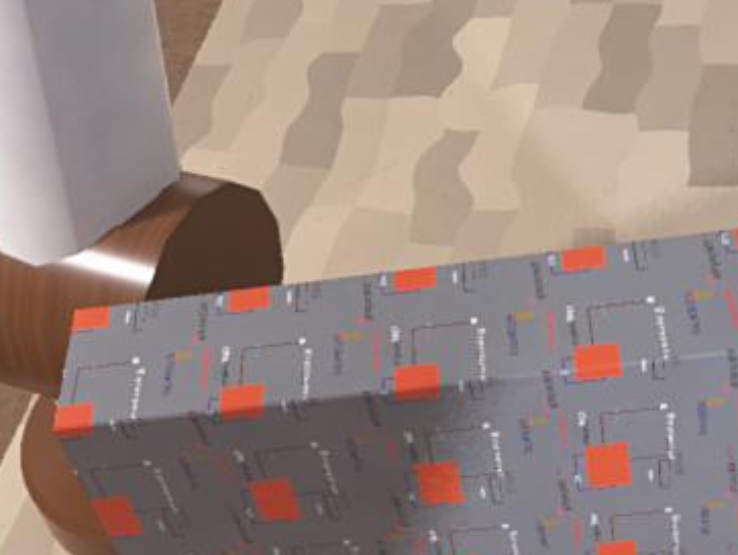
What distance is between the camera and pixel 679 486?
1.633 ft

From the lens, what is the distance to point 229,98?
0.899 m

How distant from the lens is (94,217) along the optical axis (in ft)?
1.832

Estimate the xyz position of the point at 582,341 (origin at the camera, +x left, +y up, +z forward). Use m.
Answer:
(-0.067, -0.020, 0.463)

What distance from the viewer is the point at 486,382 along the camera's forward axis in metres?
0.460

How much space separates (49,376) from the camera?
58.5cm

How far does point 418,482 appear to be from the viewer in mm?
497

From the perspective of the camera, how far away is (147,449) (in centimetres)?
48.4

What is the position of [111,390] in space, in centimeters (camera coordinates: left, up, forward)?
(8.4, -3.7, 48.4)

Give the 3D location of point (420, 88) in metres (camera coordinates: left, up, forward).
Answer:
(-0.031, 0.111, 0.873)

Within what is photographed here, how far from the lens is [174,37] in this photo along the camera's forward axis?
2.283 m

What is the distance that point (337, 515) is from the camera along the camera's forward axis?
51.0cm
